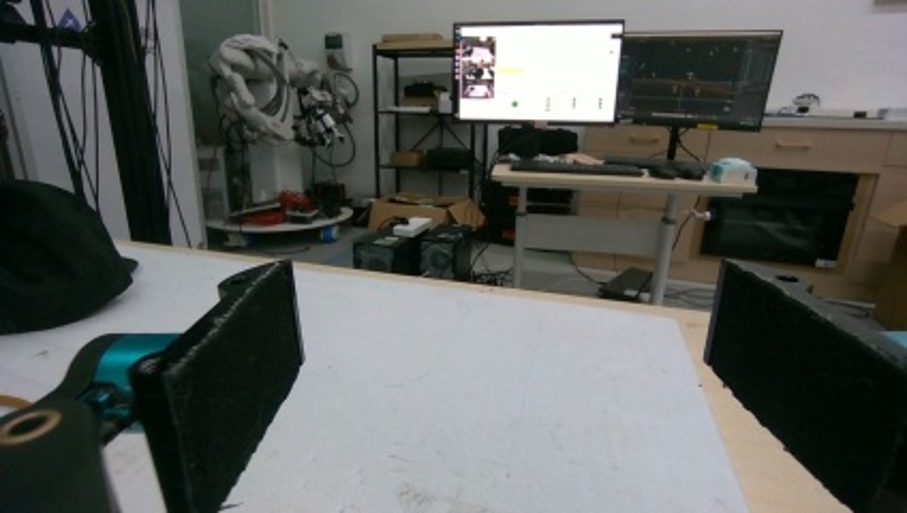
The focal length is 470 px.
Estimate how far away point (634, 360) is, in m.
0.376
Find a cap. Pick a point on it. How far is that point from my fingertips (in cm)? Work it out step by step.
Where the fingertips would meet: pixel (489, 282), depth ≈ 11.2 cm
Cap: pixel (54, 257), depth ≈ 40.1 cm
Ahead = object depth − fingertip depth = 40.1 − 11.2 = 28.9 cm
Right of the fingertips ≈ -35.6 cm
Down from the fingertips ≈ -0.5 cm
Straight-line distance = √(ahead² + right² + down²) = √(28.9² + (-35.6)² + (-0.5)²) = 45.9 cm
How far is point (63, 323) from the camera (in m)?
0.408
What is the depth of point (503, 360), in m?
0.372
